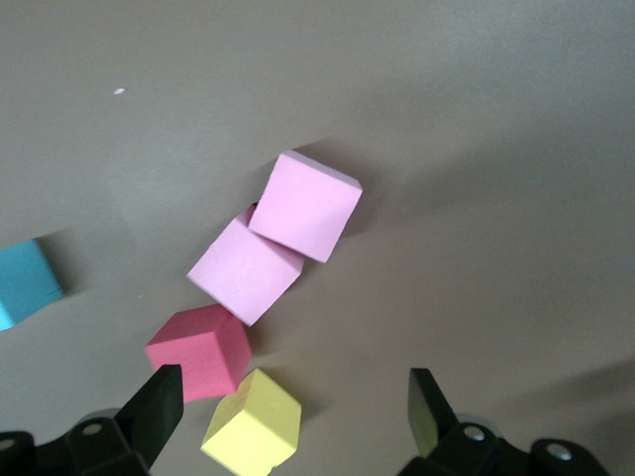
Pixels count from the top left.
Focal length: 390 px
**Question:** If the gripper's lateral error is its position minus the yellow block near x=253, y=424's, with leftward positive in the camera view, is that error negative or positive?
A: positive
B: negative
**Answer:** B

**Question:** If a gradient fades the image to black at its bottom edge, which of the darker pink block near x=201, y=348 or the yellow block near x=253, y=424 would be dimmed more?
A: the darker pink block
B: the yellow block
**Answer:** B

